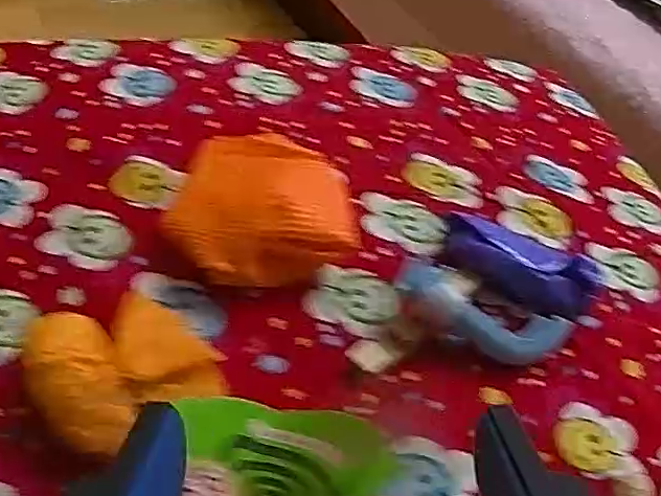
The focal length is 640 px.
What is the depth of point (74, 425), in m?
0.178
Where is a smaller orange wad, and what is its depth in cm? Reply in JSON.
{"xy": [90, 387], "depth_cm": 18.5}
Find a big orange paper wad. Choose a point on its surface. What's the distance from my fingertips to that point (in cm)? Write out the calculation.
Where the fingertips would meet: at (336, 419), depth ≈ 13.1 cm
Big orange paper wad: at (255, 208), depth ≈ 24.5 cm
Ahead = object depth - fingertip depth = 24.5 - 13.1 = 11.4 cm
Right of the fingertips ≈ -3.1 cm
Down from the fingertips ≈ -5.1 cm
Total distance = √(ahead² + right² + down²) = √(11.4² + (-3.1)² + (-5.1)²) = 12.9 cm
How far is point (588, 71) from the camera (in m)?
0.824
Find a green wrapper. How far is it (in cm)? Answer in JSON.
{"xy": [281, 480], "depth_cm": 19.2}
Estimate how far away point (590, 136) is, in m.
0.393
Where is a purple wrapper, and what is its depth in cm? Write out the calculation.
Pixel: (517, 262)
Edge pixels: (444, 241), (592, 297)
Size in pixels = √((592 - 444)² + (297 - 241)²) = 158 px
True size ≈ 6.9 cm
Distance from the camera = focal length × true size / size in pixels = 640 × 6.9 / 158 = 27.9 cm
